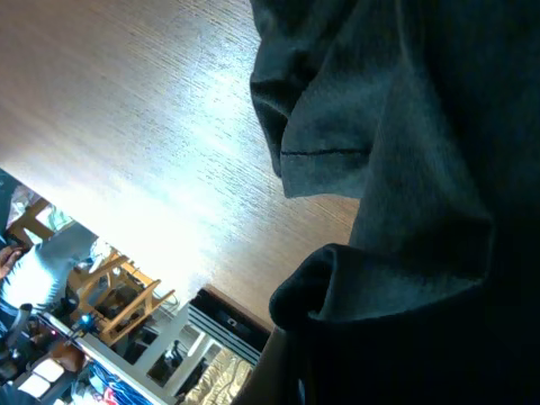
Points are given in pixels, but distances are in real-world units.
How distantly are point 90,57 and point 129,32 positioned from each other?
0.051 m

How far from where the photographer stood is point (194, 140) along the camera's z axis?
0.230 m

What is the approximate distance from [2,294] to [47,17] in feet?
4.510

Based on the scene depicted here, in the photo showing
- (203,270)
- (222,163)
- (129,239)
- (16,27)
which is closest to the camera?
(222,163)

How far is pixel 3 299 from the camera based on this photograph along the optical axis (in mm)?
1309

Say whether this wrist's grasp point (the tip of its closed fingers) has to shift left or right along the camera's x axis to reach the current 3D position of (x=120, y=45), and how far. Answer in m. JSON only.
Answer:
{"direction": "left", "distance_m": 0.091}

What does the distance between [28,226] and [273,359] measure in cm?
152.2

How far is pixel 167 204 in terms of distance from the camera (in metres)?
0.309

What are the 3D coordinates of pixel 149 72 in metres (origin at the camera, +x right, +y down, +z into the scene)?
(-0.067, -0.073, 0.212)

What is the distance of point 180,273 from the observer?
0.401 m

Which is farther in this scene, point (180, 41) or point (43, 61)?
point (43, 61)

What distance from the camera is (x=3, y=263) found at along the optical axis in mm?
1275

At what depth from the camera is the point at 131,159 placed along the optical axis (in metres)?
0.292

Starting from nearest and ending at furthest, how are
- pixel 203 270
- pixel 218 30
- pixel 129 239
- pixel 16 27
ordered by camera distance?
pixel 218 30, pixel 16 27, pixel 203 270, pixel 129 239

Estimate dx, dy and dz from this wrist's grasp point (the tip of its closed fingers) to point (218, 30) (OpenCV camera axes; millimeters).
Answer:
(-31, -110, 71)

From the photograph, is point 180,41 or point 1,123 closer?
point 180,41

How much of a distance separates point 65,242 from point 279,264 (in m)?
1.228

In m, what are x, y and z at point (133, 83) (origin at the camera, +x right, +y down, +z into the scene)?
(-0.081, -0.071, 0.227)

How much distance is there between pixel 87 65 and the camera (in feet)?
0.796

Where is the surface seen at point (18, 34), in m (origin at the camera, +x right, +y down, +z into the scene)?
(-0.170, -0.114, 0.265)

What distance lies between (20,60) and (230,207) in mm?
192

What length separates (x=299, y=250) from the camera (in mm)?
243

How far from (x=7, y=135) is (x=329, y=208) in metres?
0.386

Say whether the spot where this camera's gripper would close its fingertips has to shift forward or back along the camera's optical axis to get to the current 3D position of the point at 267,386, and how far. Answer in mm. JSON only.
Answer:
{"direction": "back", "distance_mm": 35}

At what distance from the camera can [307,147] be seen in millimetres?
154

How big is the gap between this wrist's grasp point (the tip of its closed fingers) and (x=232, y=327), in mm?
304

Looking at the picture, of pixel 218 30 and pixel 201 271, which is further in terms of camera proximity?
pixel 201 271
